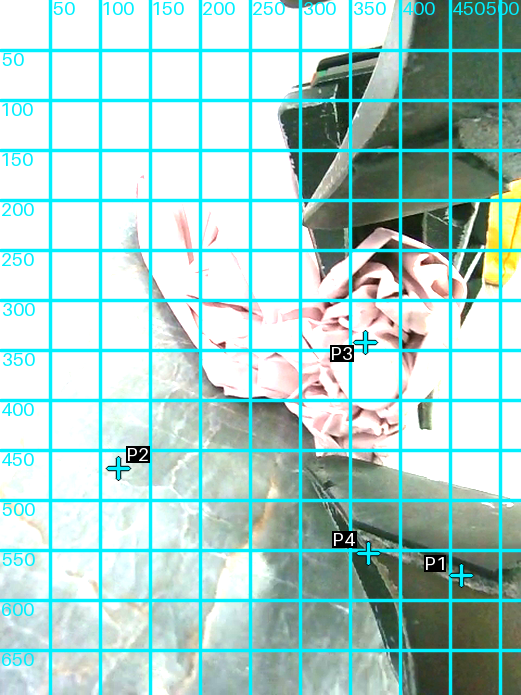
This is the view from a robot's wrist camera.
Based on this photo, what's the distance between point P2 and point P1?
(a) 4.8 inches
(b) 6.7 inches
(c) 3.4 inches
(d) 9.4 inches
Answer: (c) 3.4 inches
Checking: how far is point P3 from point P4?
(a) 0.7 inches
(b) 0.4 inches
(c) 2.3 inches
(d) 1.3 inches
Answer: (c) 2.3 inches
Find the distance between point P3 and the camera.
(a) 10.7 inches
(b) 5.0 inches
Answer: (b) 5.0 inches
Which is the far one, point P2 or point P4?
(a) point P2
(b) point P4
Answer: (a) point P2
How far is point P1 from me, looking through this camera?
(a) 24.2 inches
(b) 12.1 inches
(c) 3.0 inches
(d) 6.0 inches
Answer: (c) 3.0 inches
